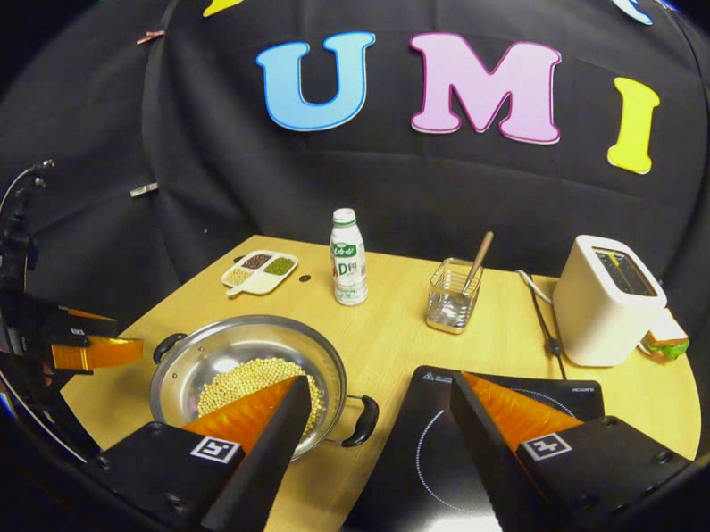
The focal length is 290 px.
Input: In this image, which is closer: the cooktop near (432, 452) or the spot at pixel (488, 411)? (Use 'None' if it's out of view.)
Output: The spot at pixel (488, 411) is closer to the camera.
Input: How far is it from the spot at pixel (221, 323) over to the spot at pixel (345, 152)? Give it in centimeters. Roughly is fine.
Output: It's about 59 cm.
